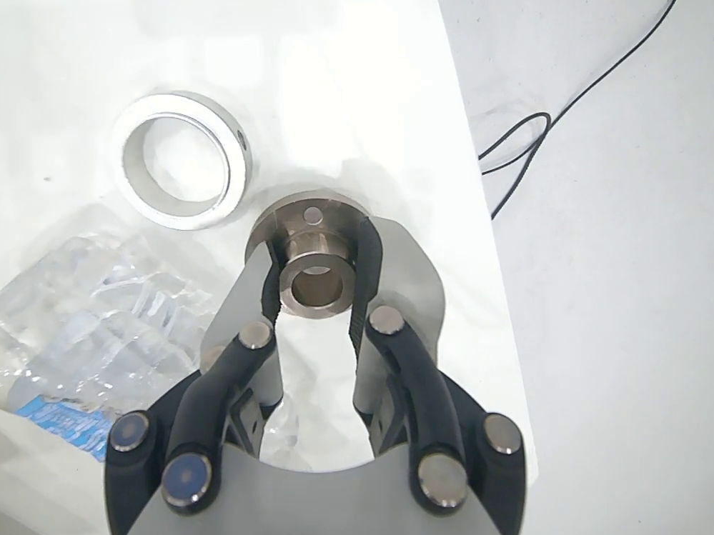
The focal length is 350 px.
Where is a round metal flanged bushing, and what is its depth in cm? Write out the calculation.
Position in the image: (199, 111)
Endpoints: (172, 93), (189, 229)
Size in the image = sqrt((189 - 172)^2 + (229 - 93)^2) = 137 px
Actual size: about 5.1 cm
Distance = focal length * actual size / size in the image = 350 * 5.1 / 137 = 13.0 cm
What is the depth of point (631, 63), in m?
0.63
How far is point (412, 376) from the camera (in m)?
0.07
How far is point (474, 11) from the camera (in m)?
0.60
